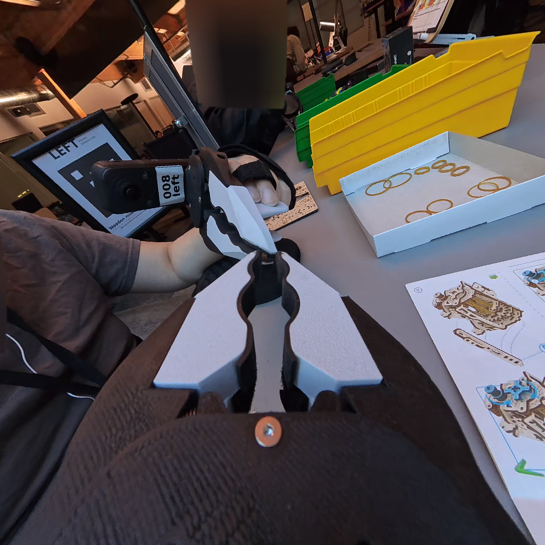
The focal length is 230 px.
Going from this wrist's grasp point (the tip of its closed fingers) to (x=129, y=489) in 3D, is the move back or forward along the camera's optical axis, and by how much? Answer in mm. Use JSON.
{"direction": "back", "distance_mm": 111}

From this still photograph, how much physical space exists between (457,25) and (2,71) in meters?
6.797

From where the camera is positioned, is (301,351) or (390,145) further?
(390,145)

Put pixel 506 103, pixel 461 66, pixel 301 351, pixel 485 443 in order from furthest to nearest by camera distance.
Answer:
pixel 461 66, pixel 506 103, pixel 485 443, pixel 301 351

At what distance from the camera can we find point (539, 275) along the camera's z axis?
18.3 centimetres

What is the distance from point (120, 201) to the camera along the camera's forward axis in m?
0.211

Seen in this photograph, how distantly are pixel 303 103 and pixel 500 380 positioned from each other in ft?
4.615

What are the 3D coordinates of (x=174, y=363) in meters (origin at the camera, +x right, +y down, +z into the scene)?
(-0.030, 0.027, 0.069)

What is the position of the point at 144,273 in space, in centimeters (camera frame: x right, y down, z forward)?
(-23.6, 0.1, 42.1)

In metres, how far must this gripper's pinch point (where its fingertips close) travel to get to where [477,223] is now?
0.237

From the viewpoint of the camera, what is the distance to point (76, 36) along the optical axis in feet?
12.792

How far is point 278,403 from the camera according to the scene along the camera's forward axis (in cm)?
20.6

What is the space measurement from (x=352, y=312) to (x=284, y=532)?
2.50 inches

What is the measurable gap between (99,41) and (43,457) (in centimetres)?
626.9

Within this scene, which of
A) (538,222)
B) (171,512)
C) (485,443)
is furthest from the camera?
(538,222)

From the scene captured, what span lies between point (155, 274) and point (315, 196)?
347mm

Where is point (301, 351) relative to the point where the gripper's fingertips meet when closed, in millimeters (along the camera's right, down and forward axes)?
(11, 38, -80)

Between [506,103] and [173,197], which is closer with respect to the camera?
[173,197]

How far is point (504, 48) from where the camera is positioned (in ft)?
1.041

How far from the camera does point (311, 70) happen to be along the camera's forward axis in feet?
8.883

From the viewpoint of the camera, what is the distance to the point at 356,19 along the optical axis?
15.496ft

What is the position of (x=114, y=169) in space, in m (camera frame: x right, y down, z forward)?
(-0.135, -0.088, 0.195)

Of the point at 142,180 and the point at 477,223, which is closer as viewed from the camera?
the point at 142,180

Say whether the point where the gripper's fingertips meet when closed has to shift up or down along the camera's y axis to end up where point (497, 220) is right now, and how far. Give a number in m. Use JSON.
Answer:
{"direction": "up", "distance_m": 0.041}

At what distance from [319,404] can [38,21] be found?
6.451 metres

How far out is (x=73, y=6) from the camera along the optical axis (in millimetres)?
3489

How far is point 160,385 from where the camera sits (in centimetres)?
6.4
